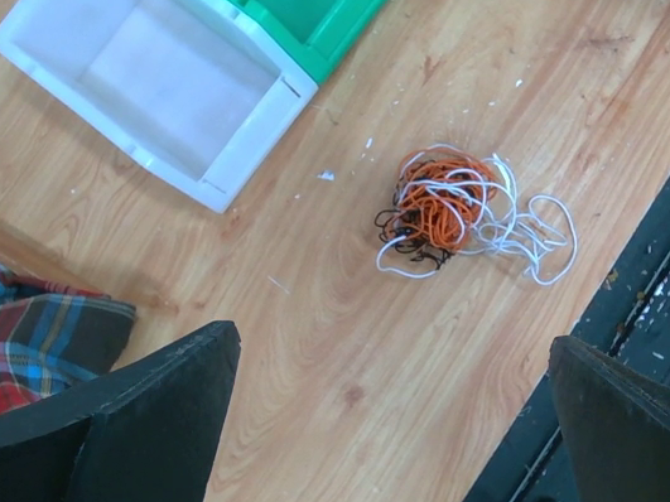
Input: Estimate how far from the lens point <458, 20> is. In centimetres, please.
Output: 42.7 centimetres.
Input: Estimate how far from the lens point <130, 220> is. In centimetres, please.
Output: 45.8 centimetres.
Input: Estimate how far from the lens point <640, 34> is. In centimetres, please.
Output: 40.5 centimetres.
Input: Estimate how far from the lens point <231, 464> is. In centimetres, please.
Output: 43.5 centimetres.
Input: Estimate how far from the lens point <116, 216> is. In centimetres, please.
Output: 46.0 centimetres.
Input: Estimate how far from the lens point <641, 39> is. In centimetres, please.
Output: 40.5 centimetres.
